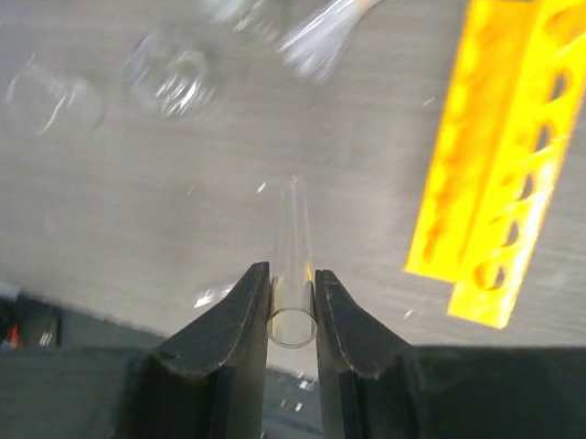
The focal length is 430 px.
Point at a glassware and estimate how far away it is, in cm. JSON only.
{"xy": [171, 67], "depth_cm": 36.5}
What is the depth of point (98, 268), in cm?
50.7
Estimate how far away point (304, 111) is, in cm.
40.1
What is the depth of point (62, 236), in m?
0.514
